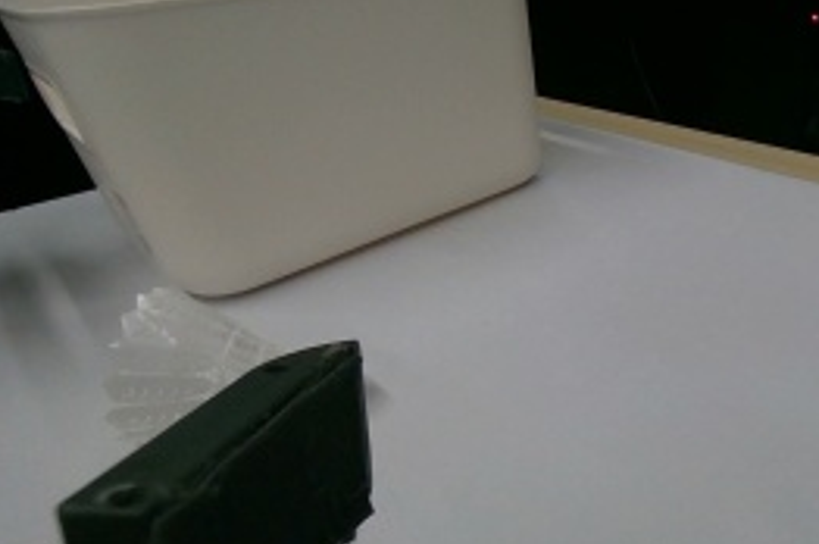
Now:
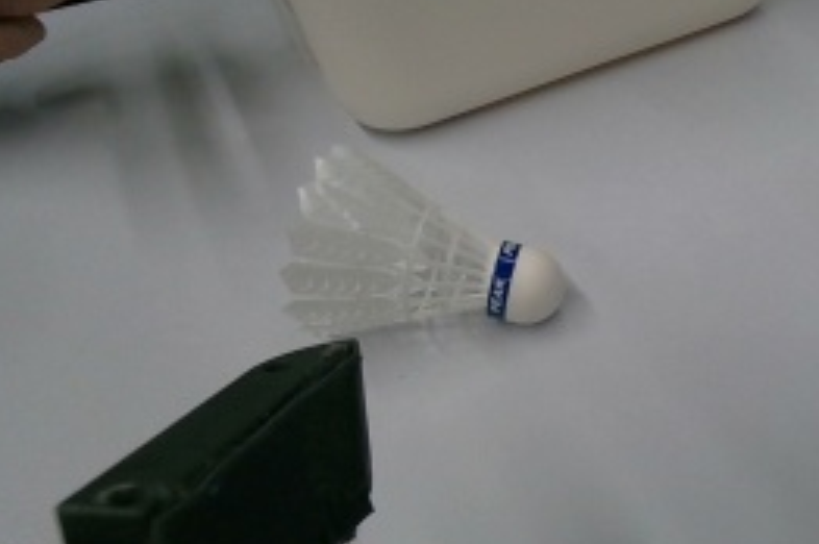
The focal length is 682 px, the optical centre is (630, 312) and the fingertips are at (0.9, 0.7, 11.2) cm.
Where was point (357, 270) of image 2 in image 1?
[175, 377]
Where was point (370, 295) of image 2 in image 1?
[187, 398]
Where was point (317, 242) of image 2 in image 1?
[137, 357]
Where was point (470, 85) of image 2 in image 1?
[286, 251]
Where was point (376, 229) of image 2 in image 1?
[191, 344]
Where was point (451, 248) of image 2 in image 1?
[259, 355]
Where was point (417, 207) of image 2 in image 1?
[228, 327]
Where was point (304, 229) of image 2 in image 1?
[126, 347]
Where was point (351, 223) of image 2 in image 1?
[169, 340]
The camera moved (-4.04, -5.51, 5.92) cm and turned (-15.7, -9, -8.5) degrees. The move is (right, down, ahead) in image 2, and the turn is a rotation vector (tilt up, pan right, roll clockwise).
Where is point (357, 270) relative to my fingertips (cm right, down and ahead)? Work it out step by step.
Same point in image 1: (175, 377)
Lens distortion: small
Without the rotation = (175, 377) rotated by (15.7, 9, 8.5) degrees = (317, 135)
Parallax in y = 135 - 270 = -135 px
Pixels from centre = 135 - 312 = -177 px
Depth = (focal length * move down - pixels from centre * move ahead) / parallax = (682 * (-5.51) - (-177) * 5.92) / (-135) = (-3757.82 - (-1047.84)) / (-135) = -2709.98 / (-135) = 20.1 cm
Right of the camera = (x - centre x) * depth / focal length = (357 - 630) * 20.1 / 682 = -8.0 cm
Down from the camera = (y - centre y) * depth / focal length = (270 - 312) * 20.1 / 682 = -1.2 cm
Offset = (right, down, depth) - fingertips = (-8.0, -1.2, 20.1) - (0.9, 0.7, 11.2) = (-8.9, -1.9, 8.9) cm
Between the fingers? no
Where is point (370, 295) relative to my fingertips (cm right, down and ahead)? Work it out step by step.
Same point in image 1: (187, 398)
Lens distortion: small
Without the rotation = (187, 398) rotated by (15.7, 9, 8.5) degrees = (327, 156)
Parallax in y = 156 - 295 = -139 px
Pixels from centre = 156 - 312 = -156 px
Depth = (focal length * move down - pixels from centre * move ahead) / parallax = (682 * (-5.51) - (-156) * 5.92) / (-139) = (-3757.82 - (-923.52)) / (-139) = -2834.3 / (-139) = 20.4 cm
Right of the camera = (x - centre x) * depth / focal length = (370 - 630) * 20.4 / 682 = -7.8 cm
Down from the camera = (y - centre y) * depth / focal length = (295 - 312) * 20.4 / 682 = -0.5 cm
Offset = (right, down, depth) - fingertips = (-7.8, -0.5, 20.4) - (0.9, 0.7, 11.2) = (-8.7, -1.2, 9.2) cm
Between the fingers? no
